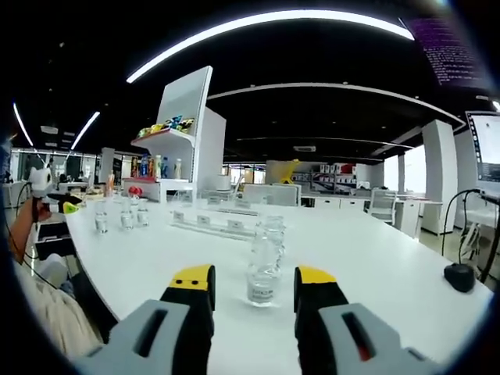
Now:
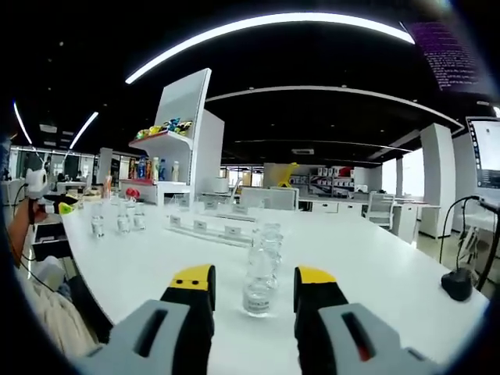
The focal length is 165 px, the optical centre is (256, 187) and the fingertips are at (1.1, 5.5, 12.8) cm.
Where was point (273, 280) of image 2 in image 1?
[276, 269]
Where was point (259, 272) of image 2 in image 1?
[263, 260]
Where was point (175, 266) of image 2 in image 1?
[177, 263]
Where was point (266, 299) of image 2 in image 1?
[270, 288]
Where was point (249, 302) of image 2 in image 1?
[253, 291]
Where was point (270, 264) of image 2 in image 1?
[274, 251]
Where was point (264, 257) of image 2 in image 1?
[268, 245]
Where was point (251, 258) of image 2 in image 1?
[255, 247]
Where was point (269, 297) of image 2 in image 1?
[272, 286]
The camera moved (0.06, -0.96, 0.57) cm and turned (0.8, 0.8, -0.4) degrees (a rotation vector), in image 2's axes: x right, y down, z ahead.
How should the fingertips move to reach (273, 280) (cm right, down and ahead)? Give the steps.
Same point in image 1: (276, 269)
Lens distortion: too large to triangulate
Depth by eye ≈ 18.0 cm
Right of the camera ≈ 2.0 cm
Down from the camera ≈ 11.5 cm
From the fingertips = (right, down, depth) - fingertips = (2.0, 11.5, 18.0) - (1.1, 5.5, 12.8) = (0.9, 6.0, 5.2) cm
Would the fingertips close on that exact spot? no
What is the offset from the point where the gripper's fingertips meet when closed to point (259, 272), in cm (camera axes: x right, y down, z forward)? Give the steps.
Same point in image 1: (263, 260)
Lens distortion: small
With the camera's turn undone = (263, 260) rotated by (-0.8, -0.8, 0.4) degrees = (260, 263)
Parallax in y = 263 - 272 = -9 px, too small to triangulate
Depth by eye ≈ 17.5 cm
Right of the camera ≈ 0.4 cm
Down from the camera ≈ 9.9 cm
From the fingertips = (right, down, depth) - fingertips = (0.4, 9.9, 17.5) - (1.1, 5.5, 12.8) = (-0.7, 4.4, 4.7) cm
Would the fingertips close on that exact spot? no
